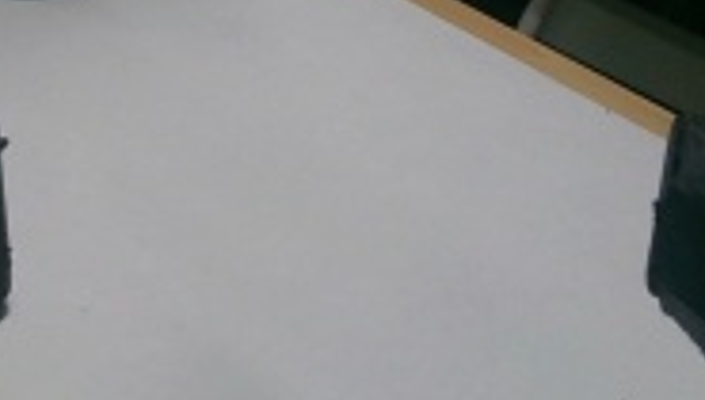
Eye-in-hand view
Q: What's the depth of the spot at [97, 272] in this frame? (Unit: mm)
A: About 219 millimeters.
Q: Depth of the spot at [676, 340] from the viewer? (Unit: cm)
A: About 29.5 centimeters.
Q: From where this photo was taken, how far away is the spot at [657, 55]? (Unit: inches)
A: About 67.2 inches.
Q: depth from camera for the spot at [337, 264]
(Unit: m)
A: About 0.260 meters.
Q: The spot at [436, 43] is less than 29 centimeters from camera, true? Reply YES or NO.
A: NO.
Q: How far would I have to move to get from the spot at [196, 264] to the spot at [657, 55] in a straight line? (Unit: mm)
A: About 1637 millimeters.
